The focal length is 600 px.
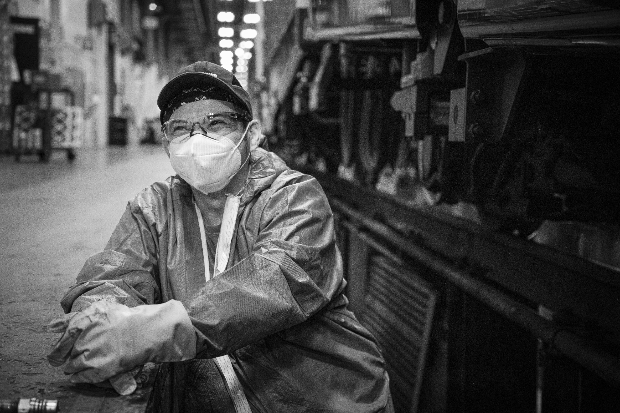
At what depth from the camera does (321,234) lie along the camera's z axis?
5.94ft

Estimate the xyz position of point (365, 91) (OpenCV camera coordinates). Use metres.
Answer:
(0.58, -1.21, 6.30)

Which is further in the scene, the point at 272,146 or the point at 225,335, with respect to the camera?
the point at 272,146

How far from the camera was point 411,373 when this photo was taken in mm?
4266

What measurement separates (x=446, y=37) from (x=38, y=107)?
9719 mm

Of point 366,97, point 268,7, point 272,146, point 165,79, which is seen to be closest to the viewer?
point 366,97

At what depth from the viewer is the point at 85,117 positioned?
1728cm

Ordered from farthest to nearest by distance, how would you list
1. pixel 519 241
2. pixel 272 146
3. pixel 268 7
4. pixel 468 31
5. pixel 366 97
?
pixel 272 146 > pixel 268 7 > pixel 366 97 > pixel 519 241 > pixel 468 31

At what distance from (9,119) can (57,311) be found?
9299 mm

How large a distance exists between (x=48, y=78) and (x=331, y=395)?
10131 millimetres

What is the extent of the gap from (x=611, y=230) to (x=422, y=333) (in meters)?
1.44

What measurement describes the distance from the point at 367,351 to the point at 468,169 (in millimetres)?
2207

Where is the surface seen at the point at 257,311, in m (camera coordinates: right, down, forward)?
(-0.14, 0.27, 1.55)

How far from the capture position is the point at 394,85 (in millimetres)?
5086

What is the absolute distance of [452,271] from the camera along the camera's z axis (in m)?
3.79

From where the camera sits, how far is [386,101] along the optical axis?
619 centimetres

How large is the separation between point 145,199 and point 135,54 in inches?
1098

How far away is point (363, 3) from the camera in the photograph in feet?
11.2

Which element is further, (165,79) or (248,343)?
(165,79)

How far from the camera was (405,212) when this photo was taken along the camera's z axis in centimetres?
565

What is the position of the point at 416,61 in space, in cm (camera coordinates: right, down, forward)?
(50, -68, 282)

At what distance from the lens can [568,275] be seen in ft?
10.0
